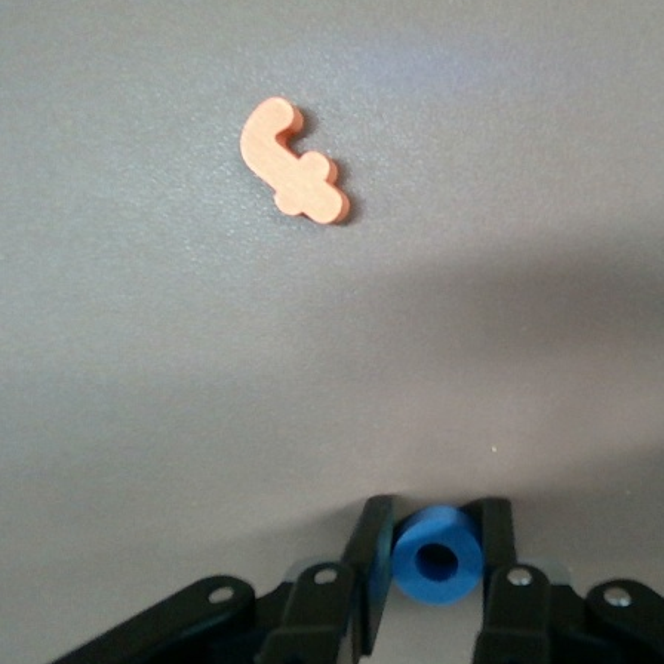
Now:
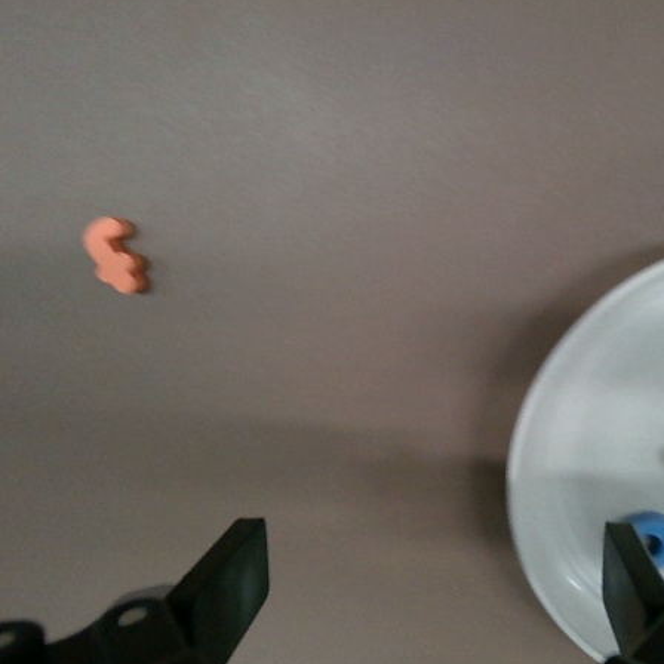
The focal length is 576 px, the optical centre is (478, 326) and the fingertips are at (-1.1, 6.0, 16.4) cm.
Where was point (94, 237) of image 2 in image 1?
[256, 137]
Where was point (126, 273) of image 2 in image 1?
[315, 188]
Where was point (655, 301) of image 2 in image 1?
out of view
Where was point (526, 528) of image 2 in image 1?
out of view
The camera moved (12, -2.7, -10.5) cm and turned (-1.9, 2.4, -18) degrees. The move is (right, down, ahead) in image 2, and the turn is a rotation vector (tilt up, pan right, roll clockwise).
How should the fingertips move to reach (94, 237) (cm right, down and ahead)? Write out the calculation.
Match in image 1: (256, 137)
Lens distortion: small
Corrected for the turn = (256, 137) rotated by (1.9, -2.4, 18) degrees = (300, 48)
Parallax in x = 300 - 94 = 206 px
Pixels from centre = 300 - 478 = -178 px
Depth = (focal length * move right - pixels from centre * move ahead) / parallax = (576 * 12 - (-178) * (-10.5)) / 206 = (6912 - 1869) / 206 = 5043 / 206 = 24.5 cm
Right of the camera ~ -16.6 cm
Down from the camera ~ -3.8 cm
Offset = (right, down, depth) - fingertips = (-16.6, -3.8, 24.5) - (-1.1, 6.0, 16.4) = (-15.5, -9.8, 8.1) cm
Is that point where the fingertips would close? no
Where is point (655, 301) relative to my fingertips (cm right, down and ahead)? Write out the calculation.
Match in image 1: out of view, so can't triangulate
Estimated depth ~ 22.9 cm
Right of the camera = (x - centre x) * depth / focal length = (655 - 478) * 22.9 / 576 = 7.0 cm
Down from the camera = (y - centre y) * depth / focal length = (301 - 326) * 22.9 / 576 = -1.0 cm
Offset = (right, down, depth) - fingertips = (7.0, -1.0, 22.9) - (-1.1, 6.0, 16.4) = (8.1, -7.0, 6.5) cm
Is that point where the fingertips would close? no
